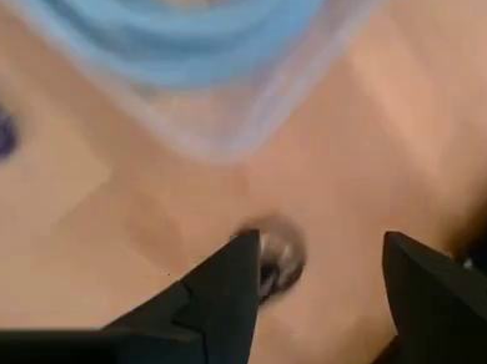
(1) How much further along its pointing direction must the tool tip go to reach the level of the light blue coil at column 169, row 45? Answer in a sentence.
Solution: The approach depth from the fingertips to the light blue coil at column 169, row 45 is about 10.2 centimetres.
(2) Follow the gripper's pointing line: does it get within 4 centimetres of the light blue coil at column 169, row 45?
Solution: no
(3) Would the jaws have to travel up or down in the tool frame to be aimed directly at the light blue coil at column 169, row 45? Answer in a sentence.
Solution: In the tool frame, pointing straight at the light blue coil at column 169, row 45 requires the gripper to move up.
